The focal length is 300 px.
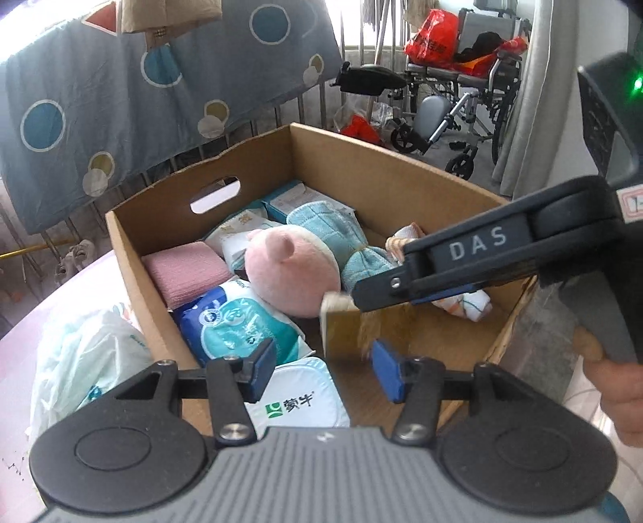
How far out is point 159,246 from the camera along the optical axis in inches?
13.86

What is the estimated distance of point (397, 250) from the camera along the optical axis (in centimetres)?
29.9

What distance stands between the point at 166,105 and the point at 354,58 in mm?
1072

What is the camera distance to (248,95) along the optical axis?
3.874 feet

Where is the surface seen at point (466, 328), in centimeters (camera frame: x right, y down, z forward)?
(14.3, 5.5, 27.5)

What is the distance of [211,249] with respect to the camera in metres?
0.34

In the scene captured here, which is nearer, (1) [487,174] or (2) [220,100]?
(2) [220,100]

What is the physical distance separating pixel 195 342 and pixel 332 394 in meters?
0.13

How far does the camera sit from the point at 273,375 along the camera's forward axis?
18.6 cm

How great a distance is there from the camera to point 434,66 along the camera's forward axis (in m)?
1.10

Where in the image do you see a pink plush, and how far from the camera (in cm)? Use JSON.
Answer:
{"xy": [289, 274], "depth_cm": 23.9}

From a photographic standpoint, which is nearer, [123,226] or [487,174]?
[123,226]

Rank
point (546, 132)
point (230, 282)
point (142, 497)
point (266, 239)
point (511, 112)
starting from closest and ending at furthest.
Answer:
1. point (142, 497)
2. point (266, 239)
3. point (230, 282)
4. point (546, 132)
5. point (511, 112)

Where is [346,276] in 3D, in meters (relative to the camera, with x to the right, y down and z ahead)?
(0.022, 0.003, 0.290)

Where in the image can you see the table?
(20,326)

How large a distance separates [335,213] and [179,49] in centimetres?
116.6

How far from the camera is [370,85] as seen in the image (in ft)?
3.42

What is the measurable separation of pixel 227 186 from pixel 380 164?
20.6 cm

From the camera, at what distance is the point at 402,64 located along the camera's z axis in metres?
1.58

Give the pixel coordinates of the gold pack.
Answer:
(342, 334)

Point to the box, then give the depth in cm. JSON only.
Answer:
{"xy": [201, 189], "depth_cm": 35.9}
